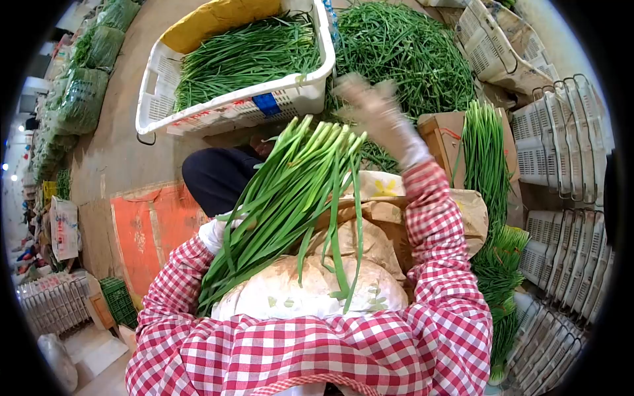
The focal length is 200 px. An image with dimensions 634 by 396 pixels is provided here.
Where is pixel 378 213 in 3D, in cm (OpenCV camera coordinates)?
(12.4, 2.5, 36.2)

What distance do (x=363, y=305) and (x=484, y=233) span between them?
14.13 inches

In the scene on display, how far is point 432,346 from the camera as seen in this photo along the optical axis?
11.2 cm

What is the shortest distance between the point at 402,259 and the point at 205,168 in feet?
1.480

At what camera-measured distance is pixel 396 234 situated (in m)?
0.393

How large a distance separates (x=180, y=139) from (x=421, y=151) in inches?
41.01

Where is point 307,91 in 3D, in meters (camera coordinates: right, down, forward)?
(-0.010, -0.303, 0.506)

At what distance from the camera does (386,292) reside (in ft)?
0.742

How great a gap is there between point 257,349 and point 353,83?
0.387 meters

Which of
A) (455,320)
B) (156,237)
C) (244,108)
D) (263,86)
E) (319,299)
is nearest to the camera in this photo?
(455,320)

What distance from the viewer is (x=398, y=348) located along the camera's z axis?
11.1cm

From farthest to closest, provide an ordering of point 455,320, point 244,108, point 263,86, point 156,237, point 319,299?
point 156,237
point 244,108
point 263,86
point 319,299
point 455,320

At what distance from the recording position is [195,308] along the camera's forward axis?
0.274 meters

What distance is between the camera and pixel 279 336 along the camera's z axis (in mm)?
131

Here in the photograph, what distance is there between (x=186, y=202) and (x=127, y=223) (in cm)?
64.9

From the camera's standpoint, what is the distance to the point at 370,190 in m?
0.456

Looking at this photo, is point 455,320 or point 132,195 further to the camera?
point 132,195

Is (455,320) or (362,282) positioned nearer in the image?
(455,320)

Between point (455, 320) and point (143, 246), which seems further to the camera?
point (143, 246)

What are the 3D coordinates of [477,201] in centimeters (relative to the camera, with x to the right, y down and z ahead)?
(44.9, 0.4, 41.2)

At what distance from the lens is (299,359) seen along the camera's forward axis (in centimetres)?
10.1

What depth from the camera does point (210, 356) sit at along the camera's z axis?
117 millimetres

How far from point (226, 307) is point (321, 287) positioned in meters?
0.126
